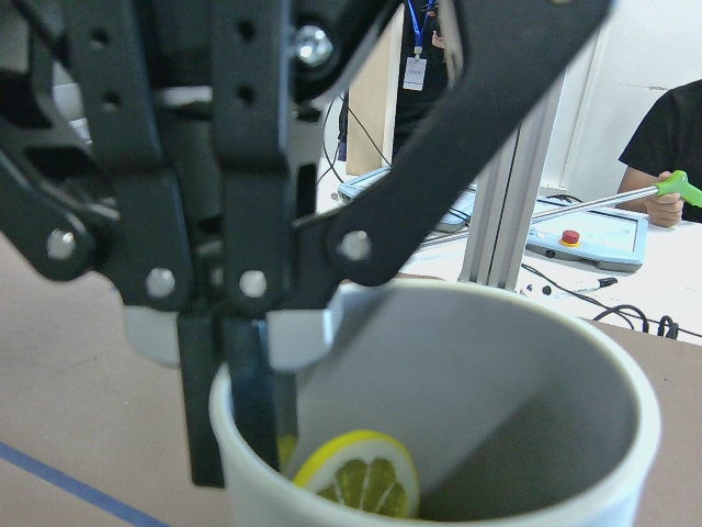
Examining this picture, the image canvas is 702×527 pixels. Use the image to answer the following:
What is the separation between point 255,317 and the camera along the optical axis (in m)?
0.102

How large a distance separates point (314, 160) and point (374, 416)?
95mm

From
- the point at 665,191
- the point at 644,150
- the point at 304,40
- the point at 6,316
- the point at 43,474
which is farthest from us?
the point at 644,150

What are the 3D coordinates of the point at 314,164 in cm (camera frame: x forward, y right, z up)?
(10.8, -0.8, 2.1)

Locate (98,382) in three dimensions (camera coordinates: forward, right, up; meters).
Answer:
(0.450, -0.226, -0.107)

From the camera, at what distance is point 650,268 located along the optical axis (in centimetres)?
90.4

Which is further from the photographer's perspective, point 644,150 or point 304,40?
point 644,150

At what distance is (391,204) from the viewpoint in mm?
89

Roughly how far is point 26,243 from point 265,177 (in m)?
0.050

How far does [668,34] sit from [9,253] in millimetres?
2306

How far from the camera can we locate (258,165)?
0.089 meters

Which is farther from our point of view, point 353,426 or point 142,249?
point 353,426

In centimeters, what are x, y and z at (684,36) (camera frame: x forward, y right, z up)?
(195.8, 129.1, 87.4)

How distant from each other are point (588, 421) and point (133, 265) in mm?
112

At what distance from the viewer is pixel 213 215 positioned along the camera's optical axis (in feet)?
0.338

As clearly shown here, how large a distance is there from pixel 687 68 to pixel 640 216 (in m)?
1.397

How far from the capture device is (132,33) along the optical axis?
0.277 ft

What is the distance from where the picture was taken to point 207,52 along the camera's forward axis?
88 millimetres

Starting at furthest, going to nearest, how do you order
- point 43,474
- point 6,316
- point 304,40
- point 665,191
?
1. point 665,191
2. point 6,316
3. point 43,474
4. point 304,40

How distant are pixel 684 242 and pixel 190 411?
1.147 meters

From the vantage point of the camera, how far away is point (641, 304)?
796 millimetres

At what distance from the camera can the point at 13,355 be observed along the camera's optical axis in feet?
1.560

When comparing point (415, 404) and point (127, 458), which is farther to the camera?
point (127, 458)
